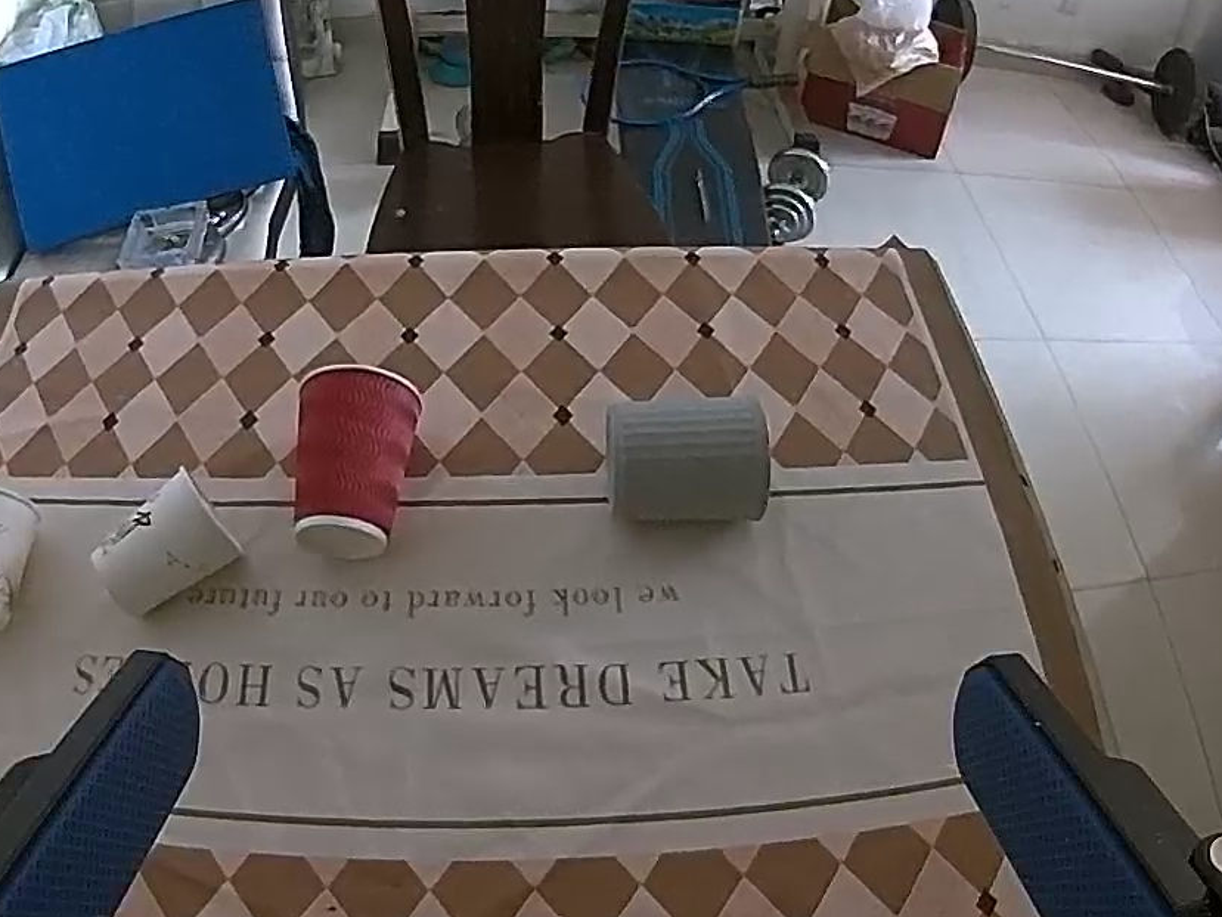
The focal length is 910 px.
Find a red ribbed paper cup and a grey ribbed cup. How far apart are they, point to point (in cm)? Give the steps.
Red ribbed paper cup: at (354, 464), depth ≈ 57.8 cm
Grey ribbed cup: at (689, 464), depth ≈ 58.0 cm
Difference across the image ≈ 21.6 cm
Depth difference = 58.0 − 57.8 = 0.2 cm
Distance = √(difference across the image² + depth difference²) = √(21.6² + 0.2²) = 21.6 cm
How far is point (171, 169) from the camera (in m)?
1.23
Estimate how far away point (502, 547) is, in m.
0.62
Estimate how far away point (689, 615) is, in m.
0.59
